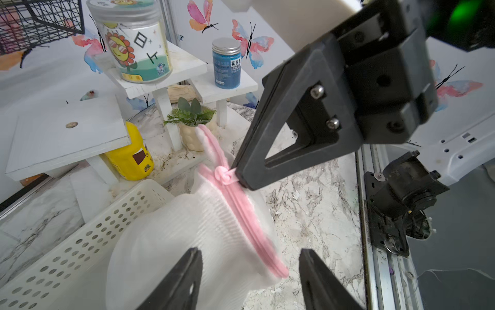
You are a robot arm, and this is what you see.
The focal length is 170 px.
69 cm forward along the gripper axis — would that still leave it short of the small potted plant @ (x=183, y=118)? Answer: no
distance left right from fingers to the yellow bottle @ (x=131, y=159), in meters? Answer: left 0.245
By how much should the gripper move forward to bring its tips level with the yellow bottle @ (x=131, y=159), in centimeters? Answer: 25.7
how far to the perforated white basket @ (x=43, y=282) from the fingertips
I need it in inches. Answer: 14.2
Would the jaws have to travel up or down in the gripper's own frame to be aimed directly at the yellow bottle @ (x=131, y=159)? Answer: down
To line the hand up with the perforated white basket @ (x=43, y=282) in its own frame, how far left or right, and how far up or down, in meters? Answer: left 0.301, down 0.177
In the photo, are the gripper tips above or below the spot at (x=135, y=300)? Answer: above
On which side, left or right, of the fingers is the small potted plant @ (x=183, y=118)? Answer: left
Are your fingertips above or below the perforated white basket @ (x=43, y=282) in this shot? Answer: above
